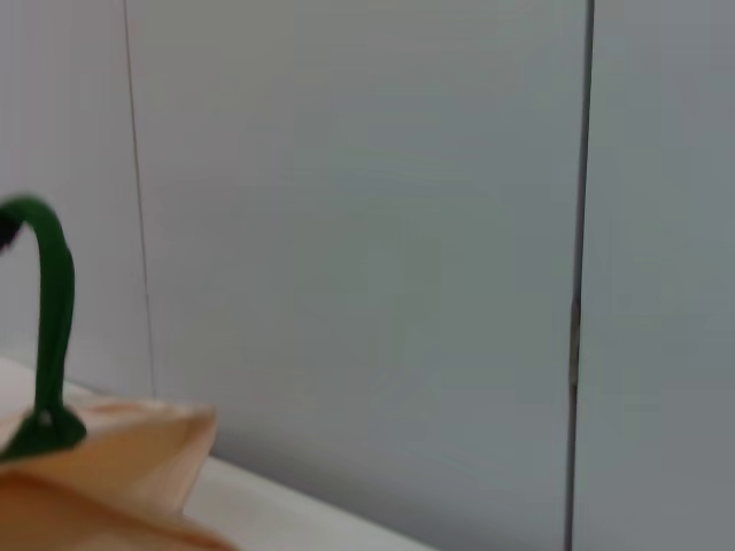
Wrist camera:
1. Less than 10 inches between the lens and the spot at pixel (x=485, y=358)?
No.
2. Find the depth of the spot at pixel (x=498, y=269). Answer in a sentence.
The distance between the lens and the spot at pixel (x=498, y=269) is 17 inches.
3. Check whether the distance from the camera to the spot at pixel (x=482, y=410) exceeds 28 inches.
No.
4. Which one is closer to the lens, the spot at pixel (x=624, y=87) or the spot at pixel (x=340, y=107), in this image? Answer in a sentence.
Of the spot at pixel (x=624, y=87) and the spot at pixel (x=340, y=107), the shallower in depth is the spot at pixel (x=624, y=87).
